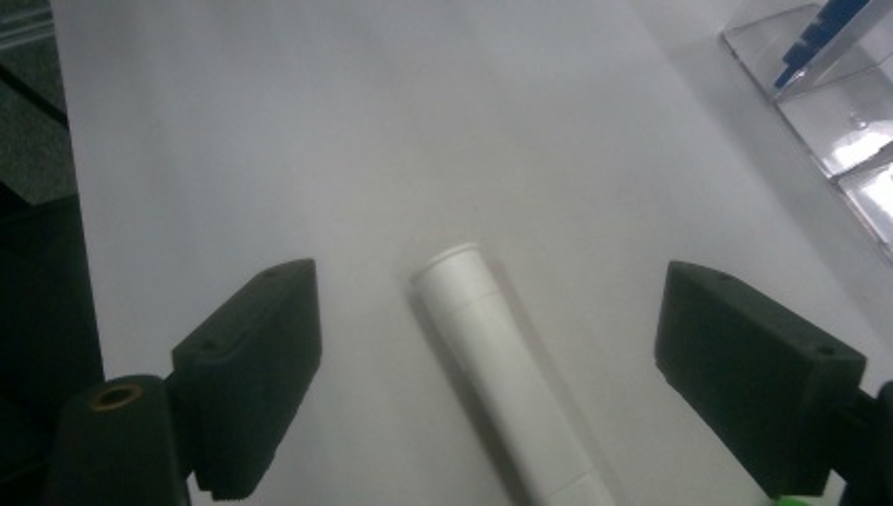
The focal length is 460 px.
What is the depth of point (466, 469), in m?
0.148
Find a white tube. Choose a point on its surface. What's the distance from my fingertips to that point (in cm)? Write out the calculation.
Where the fingertips would meet: at (481, 288), depth: about 11.2 cm
White tube: at (453, 281), depth: about 14.3 cm
Ahead = object depth - fingertip depth = 14.3 - 11.2 = 3.1 cm
Right of the fingertips: about -0.6 cm
Down from the fingertips: about 0.0 cm
Distance = sqrt(ahead^2 + right^2 + down^2) = sqrt(3.1^2 + (-0.6)^2 + 0.0^2) = 3.2 cm
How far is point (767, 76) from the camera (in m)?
0.194
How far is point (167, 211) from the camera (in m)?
0.176
